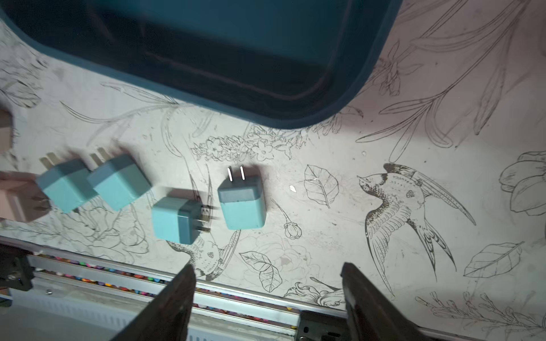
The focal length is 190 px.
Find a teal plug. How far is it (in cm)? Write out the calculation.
Pixel: (239, 192)
Endpoints: (238, 178), (245, 228)
Apparent size = √((245 − 238)² + (228 − 178)²) = 50 px
Real size ≈ 4.8 cm
Depth = focal length × real size ÷ apparent size = 190 × 4.8 ÷ 50 = 18.2 cm
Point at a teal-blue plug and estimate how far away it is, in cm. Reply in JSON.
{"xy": [63, 183], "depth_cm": 20.6}
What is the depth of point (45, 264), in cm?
29.1
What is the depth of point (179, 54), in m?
0.18
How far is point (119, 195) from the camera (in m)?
0.20
